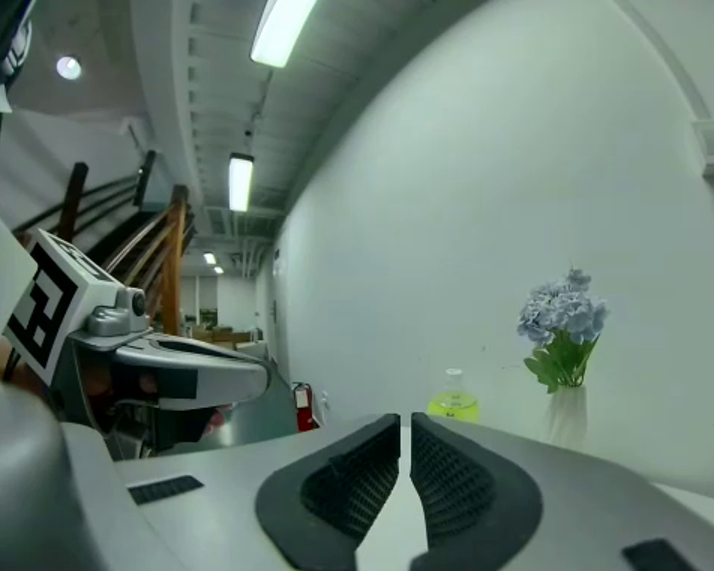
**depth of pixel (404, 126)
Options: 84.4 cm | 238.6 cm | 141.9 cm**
84.4 cm

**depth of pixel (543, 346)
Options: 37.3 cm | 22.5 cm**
22.5 cm

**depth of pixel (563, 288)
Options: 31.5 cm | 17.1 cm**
17.1 cm

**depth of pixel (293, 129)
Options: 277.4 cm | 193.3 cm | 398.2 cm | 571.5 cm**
193.3 cm

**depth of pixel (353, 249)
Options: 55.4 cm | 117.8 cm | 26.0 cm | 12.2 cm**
117.8 cm

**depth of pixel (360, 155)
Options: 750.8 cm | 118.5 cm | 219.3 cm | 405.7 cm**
118.5 cm

